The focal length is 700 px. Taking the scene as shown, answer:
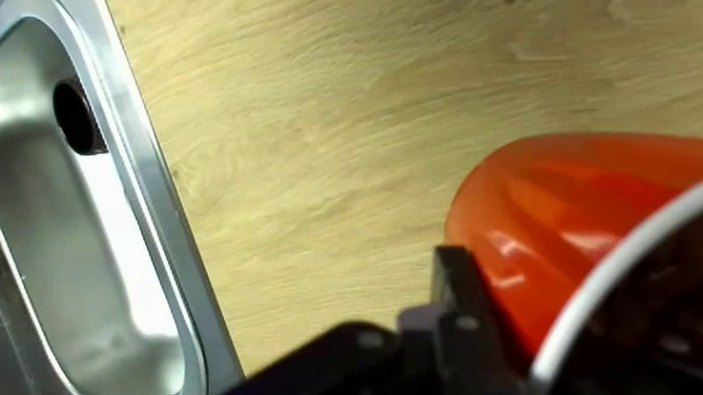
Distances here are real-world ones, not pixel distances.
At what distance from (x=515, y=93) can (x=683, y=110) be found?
0.08 meters

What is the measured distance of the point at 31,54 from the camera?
2.471 ft

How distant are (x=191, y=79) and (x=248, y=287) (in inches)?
6.48

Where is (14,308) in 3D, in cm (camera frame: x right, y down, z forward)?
(-46.2, 15.3, 94.2)

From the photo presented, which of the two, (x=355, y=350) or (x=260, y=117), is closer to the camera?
(x=355, y=350)

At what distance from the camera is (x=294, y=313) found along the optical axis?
0.52 m

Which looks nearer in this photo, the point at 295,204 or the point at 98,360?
the point at 295,204

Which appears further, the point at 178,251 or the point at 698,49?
the point at 178,251

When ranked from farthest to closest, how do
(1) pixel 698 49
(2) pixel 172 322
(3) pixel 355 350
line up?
(2) pixel 172 322 → (1) pixel 698 49 → (3) pixel 355 350

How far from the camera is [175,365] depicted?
0.73 meters

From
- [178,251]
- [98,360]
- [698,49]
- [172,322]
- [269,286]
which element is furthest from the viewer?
[98,360]

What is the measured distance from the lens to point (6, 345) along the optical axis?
98.9 centimetres

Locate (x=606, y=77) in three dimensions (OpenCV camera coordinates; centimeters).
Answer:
(11.5, -5.4, 32.3)

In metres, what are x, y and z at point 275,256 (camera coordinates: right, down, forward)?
(-0.056, 0.044, 0.514)

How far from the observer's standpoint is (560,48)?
33.3 centimetres

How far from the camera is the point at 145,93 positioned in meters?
0.56

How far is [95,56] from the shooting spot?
2.025ft

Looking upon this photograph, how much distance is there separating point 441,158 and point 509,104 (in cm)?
5.3

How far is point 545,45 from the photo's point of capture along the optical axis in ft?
1.11

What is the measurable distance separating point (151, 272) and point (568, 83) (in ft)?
1.57

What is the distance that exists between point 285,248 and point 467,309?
37.6 centimetres

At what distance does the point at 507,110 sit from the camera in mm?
359

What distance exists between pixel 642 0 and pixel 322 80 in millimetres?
192
